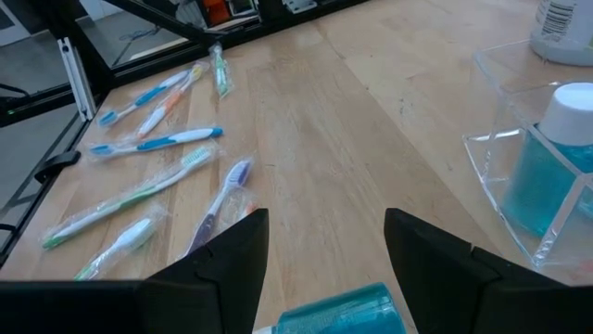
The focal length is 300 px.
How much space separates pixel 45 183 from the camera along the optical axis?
15.52 inches

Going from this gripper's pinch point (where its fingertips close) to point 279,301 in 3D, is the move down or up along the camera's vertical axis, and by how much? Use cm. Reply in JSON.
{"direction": "down", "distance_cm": 7.1}

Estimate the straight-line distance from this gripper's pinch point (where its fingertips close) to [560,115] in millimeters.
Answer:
121

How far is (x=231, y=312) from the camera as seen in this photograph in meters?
0.066

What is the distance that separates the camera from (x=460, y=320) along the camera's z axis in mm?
65

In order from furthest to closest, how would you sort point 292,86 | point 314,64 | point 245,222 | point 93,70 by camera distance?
point 93,70 > point 314,64 > point 292,86 > point 245,222

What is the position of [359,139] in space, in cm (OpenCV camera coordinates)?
(6.1, -2.9, 29.8)

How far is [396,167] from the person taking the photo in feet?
0.852

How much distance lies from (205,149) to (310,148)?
0.393 feet

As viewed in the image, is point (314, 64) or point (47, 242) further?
point (314, 64)

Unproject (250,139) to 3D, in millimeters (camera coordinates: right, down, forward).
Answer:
(-54, -33, 345)

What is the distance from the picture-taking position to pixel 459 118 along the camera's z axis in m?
0.283

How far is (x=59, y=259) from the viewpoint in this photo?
28.3 centimetres

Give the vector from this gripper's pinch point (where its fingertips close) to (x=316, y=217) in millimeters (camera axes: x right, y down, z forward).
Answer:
(4, 21, 134)

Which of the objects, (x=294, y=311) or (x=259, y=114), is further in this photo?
(x=259, y=114)

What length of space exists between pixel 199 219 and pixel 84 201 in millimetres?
168

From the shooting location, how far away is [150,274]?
0.243m

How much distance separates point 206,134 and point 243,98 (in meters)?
0.085

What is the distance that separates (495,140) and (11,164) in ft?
10.508

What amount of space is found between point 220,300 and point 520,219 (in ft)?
0.662

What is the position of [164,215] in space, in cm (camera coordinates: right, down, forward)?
(-12.9, 4.5, 28.8)

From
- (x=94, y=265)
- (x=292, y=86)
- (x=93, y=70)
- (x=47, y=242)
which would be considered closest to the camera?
(x=94, y=265)

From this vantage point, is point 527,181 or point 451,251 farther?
point 527,181

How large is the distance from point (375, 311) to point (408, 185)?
0.112 meters

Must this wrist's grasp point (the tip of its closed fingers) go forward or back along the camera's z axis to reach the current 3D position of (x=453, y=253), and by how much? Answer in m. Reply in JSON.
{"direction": "back", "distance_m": 0.040}

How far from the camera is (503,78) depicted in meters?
0.308

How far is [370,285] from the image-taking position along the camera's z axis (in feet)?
0.597
